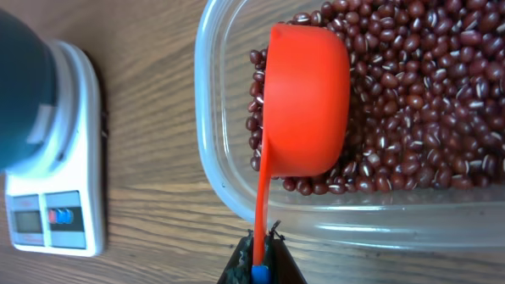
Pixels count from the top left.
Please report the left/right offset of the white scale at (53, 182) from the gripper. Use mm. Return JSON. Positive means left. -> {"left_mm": 212}
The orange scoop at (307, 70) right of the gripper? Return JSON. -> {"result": true}
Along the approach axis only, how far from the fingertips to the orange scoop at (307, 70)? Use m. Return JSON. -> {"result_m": 0.028}
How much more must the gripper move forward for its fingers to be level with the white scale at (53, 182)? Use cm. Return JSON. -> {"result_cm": 15.7}
